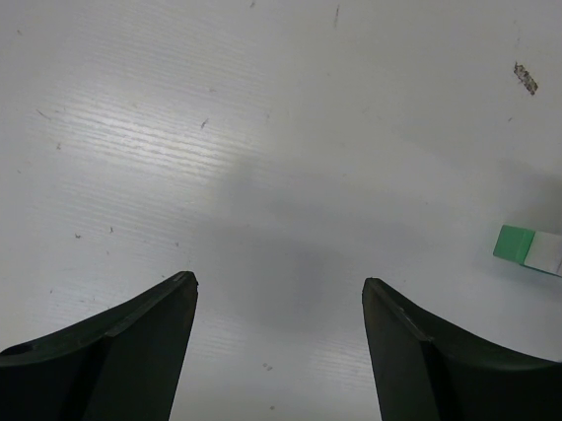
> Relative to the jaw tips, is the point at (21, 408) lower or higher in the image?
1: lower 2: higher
1
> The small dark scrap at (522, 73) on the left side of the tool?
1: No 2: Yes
1
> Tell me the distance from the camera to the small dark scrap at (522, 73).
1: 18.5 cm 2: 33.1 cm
2
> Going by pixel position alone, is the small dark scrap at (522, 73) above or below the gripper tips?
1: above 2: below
1
